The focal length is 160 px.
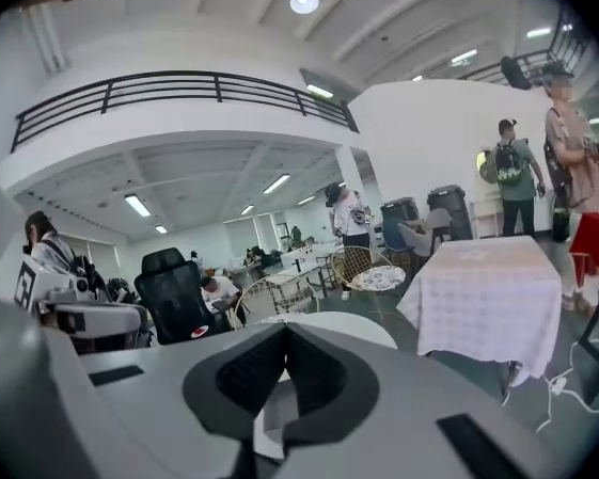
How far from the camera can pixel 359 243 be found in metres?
1.797

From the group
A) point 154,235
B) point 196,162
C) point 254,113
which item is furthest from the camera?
point 154,235

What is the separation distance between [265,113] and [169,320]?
2.602m

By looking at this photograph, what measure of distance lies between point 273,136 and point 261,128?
22.3 centimetres

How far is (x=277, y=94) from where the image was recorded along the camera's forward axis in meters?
2.279

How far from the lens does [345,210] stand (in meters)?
1.810

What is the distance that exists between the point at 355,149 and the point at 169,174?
3.616 metres

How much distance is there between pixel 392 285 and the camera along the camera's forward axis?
1.004 metres

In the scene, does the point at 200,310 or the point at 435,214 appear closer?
the point at 200,310

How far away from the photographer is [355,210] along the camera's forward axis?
1.750 m

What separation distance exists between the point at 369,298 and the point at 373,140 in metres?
3.252

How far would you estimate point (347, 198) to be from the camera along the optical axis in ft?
5.901

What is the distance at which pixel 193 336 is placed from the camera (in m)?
0.960

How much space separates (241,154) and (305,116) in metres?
1.276

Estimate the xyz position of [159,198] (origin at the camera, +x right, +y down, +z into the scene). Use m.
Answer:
(-3.092, -0.936, 2.815)

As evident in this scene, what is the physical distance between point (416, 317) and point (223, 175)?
3711 millimetres

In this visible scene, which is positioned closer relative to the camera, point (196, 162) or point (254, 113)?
point (254, 113)

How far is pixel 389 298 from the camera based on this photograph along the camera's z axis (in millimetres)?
1683

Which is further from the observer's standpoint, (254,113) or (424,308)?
(254,113)

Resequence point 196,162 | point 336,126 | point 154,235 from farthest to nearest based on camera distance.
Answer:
point 154,235 > point 336,126 > point 196,162

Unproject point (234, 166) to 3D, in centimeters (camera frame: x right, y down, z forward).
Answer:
(-128.6, -146.7, 293.2)

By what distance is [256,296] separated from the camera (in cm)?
347.9

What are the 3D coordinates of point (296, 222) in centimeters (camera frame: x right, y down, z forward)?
(-11.5, -62.1, 580.2)
